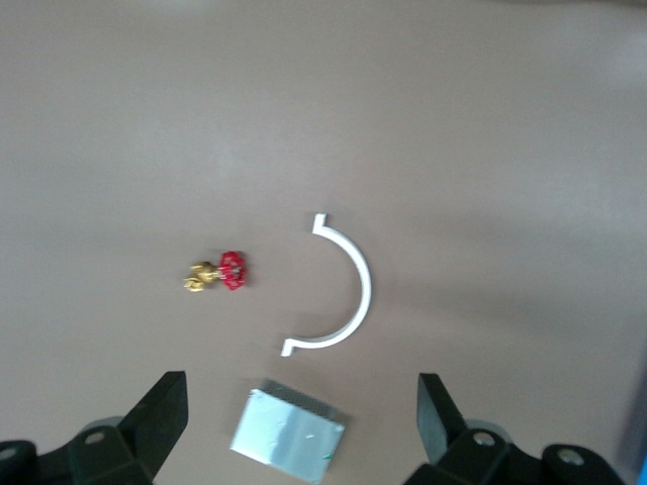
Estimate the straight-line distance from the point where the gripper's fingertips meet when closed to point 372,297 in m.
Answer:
0.37

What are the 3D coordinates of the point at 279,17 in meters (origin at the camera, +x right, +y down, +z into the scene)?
(-0.059, -0.289, 0.489)

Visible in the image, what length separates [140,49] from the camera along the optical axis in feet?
1.69

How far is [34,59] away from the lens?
53.1 cm

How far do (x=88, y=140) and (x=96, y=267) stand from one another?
17.8 centimetres

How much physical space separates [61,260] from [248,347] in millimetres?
303

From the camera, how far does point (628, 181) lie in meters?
0.47

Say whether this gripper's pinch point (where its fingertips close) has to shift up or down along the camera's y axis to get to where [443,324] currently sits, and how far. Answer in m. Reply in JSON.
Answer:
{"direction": "down", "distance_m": 0.042}

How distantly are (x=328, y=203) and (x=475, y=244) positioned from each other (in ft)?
0.65

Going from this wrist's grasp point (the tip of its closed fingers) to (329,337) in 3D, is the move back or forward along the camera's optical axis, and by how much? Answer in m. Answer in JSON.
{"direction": "forward", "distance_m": 0.363}

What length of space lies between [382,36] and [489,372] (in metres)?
0.46

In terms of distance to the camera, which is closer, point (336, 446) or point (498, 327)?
point (498, 327)

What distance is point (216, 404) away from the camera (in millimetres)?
574

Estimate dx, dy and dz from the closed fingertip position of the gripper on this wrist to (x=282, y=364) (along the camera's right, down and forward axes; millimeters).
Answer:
(-52, 104, 389)

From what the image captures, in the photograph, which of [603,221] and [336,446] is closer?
[603,221]

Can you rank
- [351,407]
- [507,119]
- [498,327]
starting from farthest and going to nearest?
[351,407]
[498,327]
[507,119]

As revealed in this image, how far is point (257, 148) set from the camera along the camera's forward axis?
51.4 cm

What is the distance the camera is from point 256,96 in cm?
50.6

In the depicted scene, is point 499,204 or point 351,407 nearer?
point 499,204

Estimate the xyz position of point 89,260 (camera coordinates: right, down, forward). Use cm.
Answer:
(-34.4, 1.9, 56.3)

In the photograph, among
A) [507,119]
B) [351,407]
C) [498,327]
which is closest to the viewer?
[507,119]

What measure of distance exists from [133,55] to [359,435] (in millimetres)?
607

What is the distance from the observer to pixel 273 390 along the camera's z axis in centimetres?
54.1

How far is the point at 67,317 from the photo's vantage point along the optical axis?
1.904 feet

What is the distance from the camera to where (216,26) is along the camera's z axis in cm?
49.9

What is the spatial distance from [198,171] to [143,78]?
143 millimetres

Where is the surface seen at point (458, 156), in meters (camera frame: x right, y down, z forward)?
(0.165, -0.114, 0.489)
